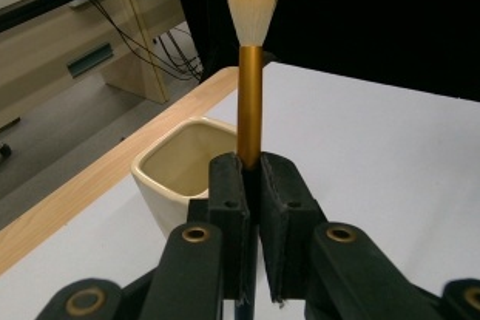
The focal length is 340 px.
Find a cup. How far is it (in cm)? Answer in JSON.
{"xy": [184, 166], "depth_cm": 30.3}
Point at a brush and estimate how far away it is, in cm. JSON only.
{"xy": [250, 78], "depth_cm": 10.0}
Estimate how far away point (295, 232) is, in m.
0.077
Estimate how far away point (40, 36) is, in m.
1.215
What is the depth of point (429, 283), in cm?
25.1
